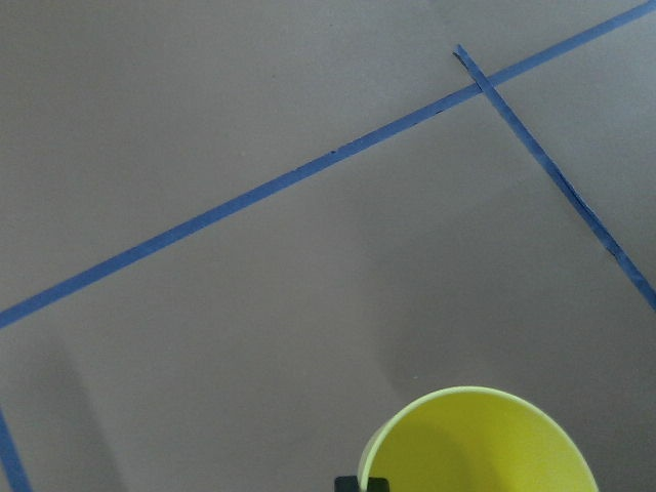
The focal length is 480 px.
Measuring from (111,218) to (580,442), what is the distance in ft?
1.084

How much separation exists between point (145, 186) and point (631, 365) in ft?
1.128

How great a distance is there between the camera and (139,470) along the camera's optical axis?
271mm

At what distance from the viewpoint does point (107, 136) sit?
1.106 feet

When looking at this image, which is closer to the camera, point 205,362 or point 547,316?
point 205,362

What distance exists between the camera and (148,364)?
29.0 cm

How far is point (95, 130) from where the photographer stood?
0.338 m

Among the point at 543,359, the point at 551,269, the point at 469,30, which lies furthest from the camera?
the point at 469,30

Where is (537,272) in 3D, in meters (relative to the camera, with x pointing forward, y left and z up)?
(0.325, -0.143, -0.016)

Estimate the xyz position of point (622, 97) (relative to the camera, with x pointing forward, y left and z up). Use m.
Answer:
(0.376, -0.233, 0.120)

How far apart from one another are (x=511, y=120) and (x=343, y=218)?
6.08 inches

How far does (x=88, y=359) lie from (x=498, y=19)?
398 mm

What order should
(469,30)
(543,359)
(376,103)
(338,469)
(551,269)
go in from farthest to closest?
(469,30) > (376,103) > (551,269) > (543,359) > (338,469)

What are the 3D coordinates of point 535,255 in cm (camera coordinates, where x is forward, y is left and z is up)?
(32.9, -14.3, -0.5)

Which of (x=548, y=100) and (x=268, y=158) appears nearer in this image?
(x=268, y=158)

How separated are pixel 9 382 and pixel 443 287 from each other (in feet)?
0.898

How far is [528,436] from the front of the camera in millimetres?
203

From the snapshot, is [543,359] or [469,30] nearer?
[543,359]

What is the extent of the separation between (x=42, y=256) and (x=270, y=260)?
14.6 cm

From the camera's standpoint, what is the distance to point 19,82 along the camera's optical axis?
347mm

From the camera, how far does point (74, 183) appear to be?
324mm

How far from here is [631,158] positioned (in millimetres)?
359

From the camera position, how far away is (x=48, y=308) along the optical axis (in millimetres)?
297
